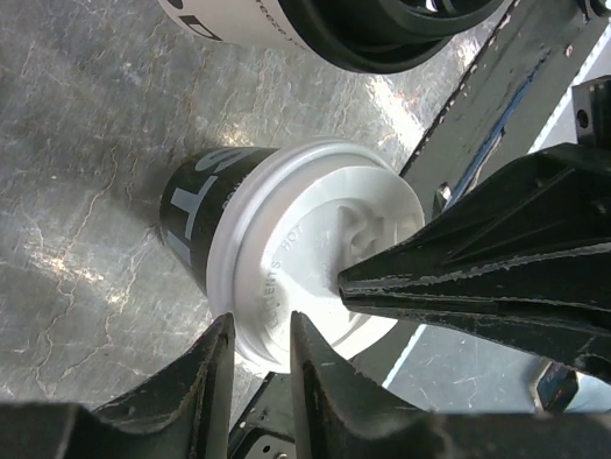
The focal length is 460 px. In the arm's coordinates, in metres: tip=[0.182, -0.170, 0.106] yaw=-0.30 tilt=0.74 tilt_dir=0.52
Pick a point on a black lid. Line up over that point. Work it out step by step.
Black lid: pixel (353, 20)
Going straight down, the gripper lands at: (261, 323)
Offset right in the picture ≈ 0.020 m
Offset up in the picture ≈ 0.088 m
Picture right, in the arm's axes = (cos(yaw), sin(yaw)) = (cos(-0.30), sin(-0.30)) = (0.955, -0.296)
Picture up, in the arm's axes = (-sin(yaw), cos(yaw)) = (0.296, 0.955)
Move = offset right * picture right + offset up * picture up = 0.020 * (0.955, -0.296) + 0.088 * (0.296, 0.955) = (0.045, 0.078) m
Goal = tip + move = (0.182, -0.170) + (0.045, 0.078) = (0.227, -0.092) m
Length of the move = sqrt(0.045^2 + 0.078^2) = 0.090 m
Lined up to begin with (within 0.02 m)? 0.090 >= 0.02, so no
